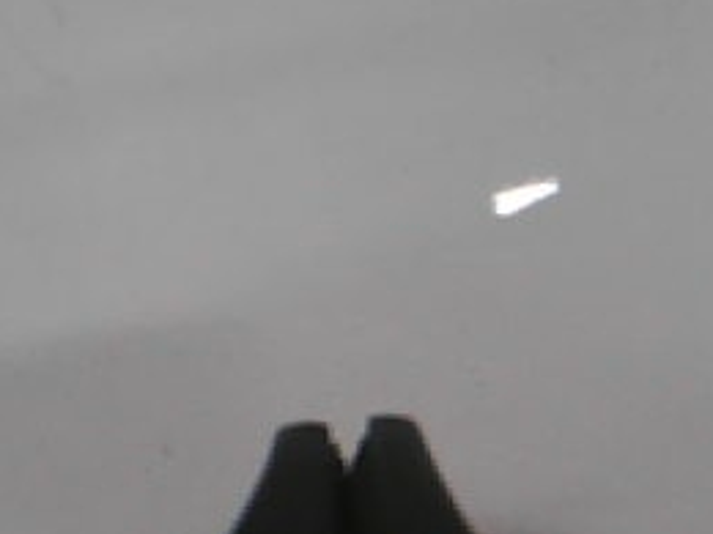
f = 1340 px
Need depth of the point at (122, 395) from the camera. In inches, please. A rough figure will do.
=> About 7 in from the camera.
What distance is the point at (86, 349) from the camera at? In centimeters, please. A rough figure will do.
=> I'd estimate 19 cm.
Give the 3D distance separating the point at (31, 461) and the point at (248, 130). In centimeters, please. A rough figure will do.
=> roughly 6 cm
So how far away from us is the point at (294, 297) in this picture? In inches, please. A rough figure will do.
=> Around 7 in.
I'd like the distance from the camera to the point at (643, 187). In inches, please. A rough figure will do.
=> Close to 7 in.
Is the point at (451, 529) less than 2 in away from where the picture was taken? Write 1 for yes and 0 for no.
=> 0
